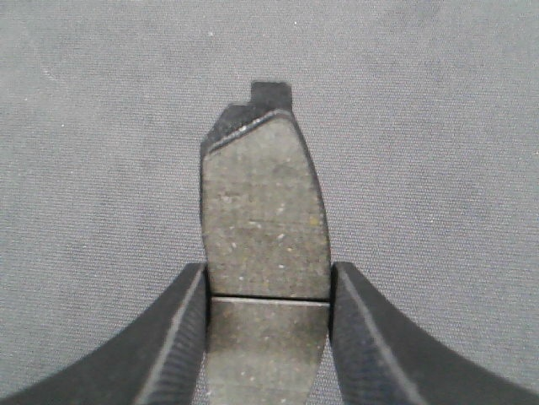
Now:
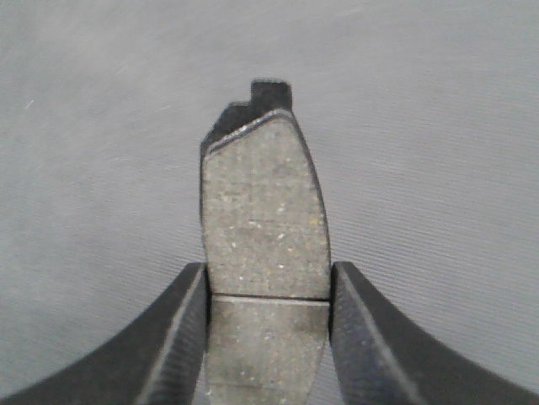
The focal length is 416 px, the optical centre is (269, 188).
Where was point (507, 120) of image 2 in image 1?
[322, 98]
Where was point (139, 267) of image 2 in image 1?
[43, 259]
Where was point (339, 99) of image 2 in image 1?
[199, 101]
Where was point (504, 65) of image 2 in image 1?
[315, 61]
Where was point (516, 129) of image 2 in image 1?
[329, 103]
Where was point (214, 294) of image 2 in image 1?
moved
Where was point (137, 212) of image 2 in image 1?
[40, 213]
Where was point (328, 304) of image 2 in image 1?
moved
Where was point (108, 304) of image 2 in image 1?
[17, 295]
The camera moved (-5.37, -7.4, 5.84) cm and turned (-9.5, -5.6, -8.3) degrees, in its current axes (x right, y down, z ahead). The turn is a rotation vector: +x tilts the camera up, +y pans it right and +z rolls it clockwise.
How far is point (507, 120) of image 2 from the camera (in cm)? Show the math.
In image 1: (322, 98)
Lens distortion: small
Without the rotation = (322, 98) rotated by (9.5, 5.6, 8.3) degrees = (386, 33)
Disparity in x = 386 − 507 = -121 px
Pixels from centre = 386 − 269 = 117 px
Depth = (focal length × move right − pixels from centre × move ahead) ÷ disparity = (416 × (-5.37) − 117 × 5.84) ÷ (-121) = (-2233.92 − 683.28) ÷ (-121) = -2917.2 ÷ (-121) = 24.1 cm
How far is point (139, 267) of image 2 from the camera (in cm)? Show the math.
In image 1: (43, 259)
Lens distortion: small
Without the rotation = (43, 259) rotated by (9.5, 5.6, 8.3) degrees = (92, 159)
Disparity in y = 159 − 267 = -108 px
Pixels from centre = 159 − 188 = -29 px
Depth = (focal length × move down − pixels from centre × move ahead) ÷ disparity = (416 × (-7.4) − (-29) × 5.84) ÷ (-108) = (-3078.4 − (-169.36)) ÷ (-108) = -2909.04 ÷ (-108) = 26.9 cm
